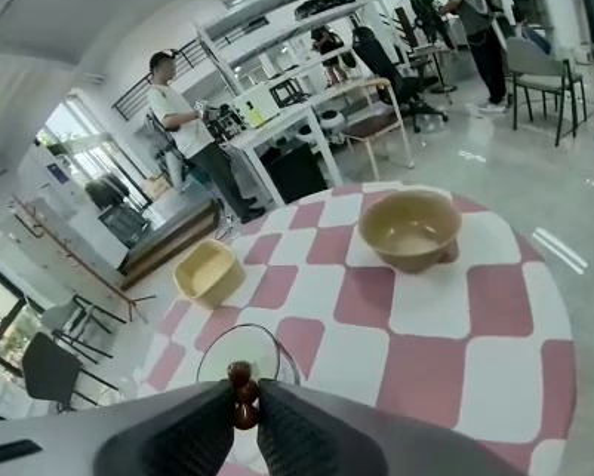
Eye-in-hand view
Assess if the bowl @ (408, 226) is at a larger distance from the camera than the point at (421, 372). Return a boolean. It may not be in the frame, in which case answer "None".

True

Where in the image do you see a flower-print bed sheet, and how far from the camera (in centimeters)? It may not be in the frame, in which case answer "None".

None

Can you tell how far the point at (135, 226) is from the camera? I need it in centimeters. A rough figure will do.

314

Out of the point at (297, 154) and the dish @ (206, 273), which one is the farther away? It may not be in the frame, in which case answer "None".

point at (297, 154)

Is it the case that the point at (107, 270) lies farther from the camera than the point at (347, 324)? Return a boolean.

True

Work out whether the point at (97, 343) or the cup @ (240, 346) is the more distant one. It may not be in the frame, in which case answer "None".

point at (97, 343)

